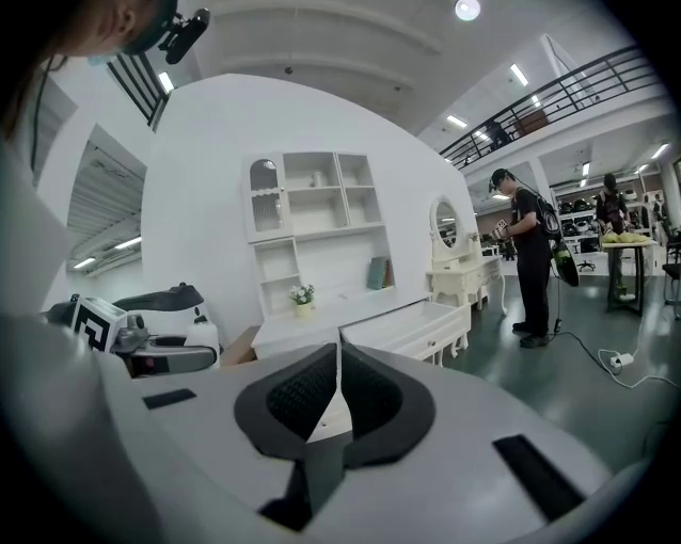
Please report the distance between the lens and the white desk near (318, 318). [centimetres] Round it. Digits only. 87
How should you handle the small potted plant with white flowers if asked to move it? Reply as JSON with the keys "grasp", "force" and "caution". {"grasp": "close the jaws around the pot, not the flowers or leaves", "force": "gentle but firm enough not to slip", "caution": "keep it upright and avoid bumping the shelves nearby"}
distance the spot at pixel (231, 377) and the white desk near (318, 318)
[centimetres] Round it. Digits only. 84
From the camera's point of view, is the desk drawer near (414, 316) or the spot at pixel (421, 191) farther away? spot at pixel (421, 191)
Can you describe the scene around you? You are in a large, bright indoor space with white walls, a dark green floor and a railed upper level, facing a white desk with shelves and an open drawer. A white vanity with an oval mirror stands to the right, near a person in dark clothes and a cap who is looking at something in their hands. Farther back, another person stands by a table, and part of someone's head is visible at the top left.
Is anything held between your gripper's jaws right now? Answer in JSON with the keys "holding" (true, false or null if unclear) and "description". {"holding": null, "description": "The dark, textured jaws are nearly together at the tips, and a pale, tapered shape shows in the gap between them, but it is not clear whether it is a held object or just something seen through the gap."}
